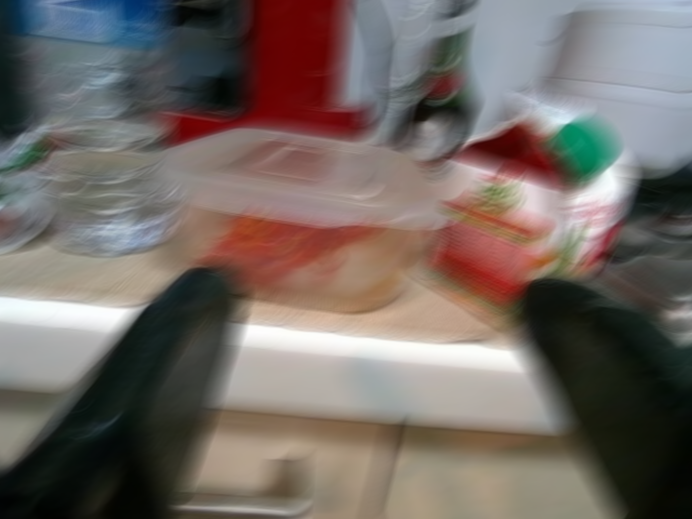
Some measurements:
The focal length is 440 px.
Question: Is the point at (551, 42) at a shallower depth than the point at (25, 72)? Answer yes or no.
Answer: no

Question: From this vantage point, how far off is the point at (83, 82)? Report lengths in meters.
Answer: 0.186 m

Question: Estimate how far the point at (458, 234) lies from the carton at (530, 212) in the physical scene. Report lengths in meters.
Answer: 0.038 m

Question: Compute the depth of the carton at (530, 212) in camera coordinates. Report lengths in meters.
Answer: 0.203 m

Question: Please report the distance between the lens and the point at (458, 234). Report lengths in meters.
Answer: 0.230 m

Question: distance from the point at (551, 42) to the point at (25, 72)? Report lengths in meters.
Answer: 0.680 m

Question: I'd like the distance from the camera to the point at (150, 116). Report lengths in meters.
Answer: 0.209 m

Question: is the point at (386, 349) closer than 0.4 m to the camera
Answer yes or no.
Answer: yes

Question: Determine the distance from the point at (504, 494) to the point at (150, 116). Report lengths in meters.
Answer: 0.273 m

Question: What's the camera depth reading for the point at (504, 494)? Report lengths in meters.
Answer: 0.245 m

